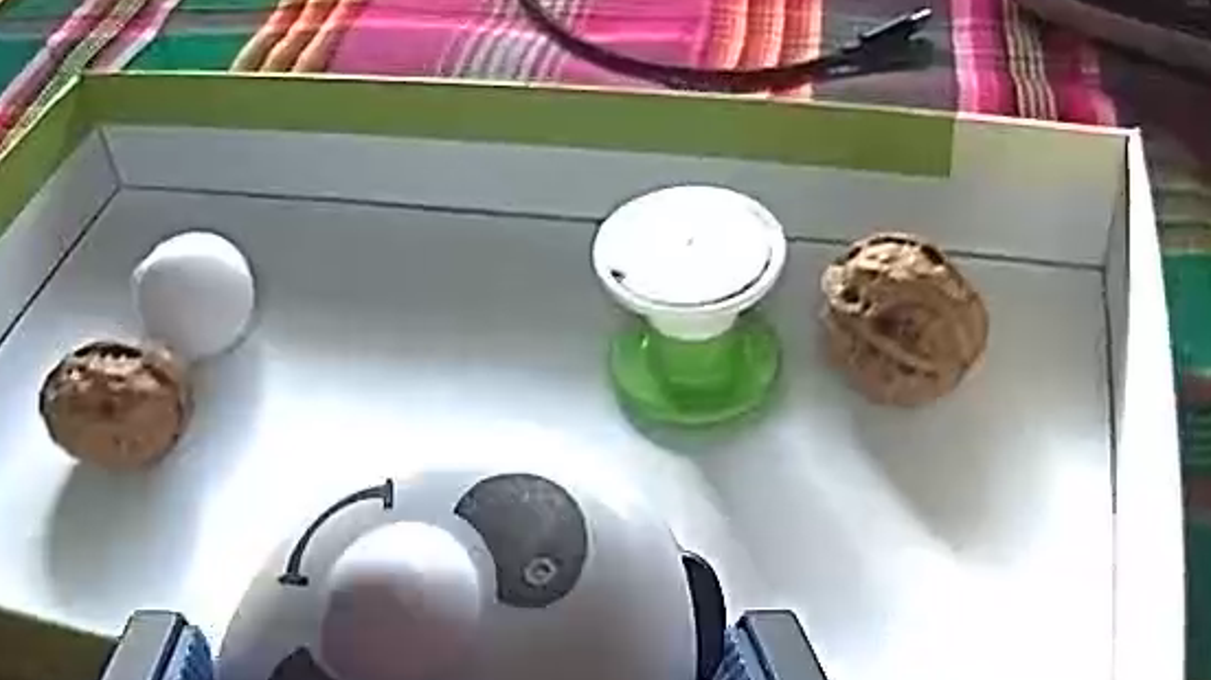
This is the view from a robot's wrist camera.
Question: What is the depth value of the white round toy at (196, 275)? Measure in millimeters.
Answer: 271 millimeters

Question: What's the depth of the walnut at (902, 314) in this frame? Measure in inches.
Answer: 9.0 inches

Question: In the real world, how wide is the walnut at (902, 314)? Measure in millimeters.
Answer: 28 millimeters

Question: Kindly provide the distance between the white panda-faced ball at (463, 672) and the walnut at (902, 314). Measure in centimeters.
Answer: 14.8 centimeters

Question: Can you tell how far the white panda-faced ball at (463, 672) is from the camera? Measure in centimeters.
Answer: 10.6 centimeters

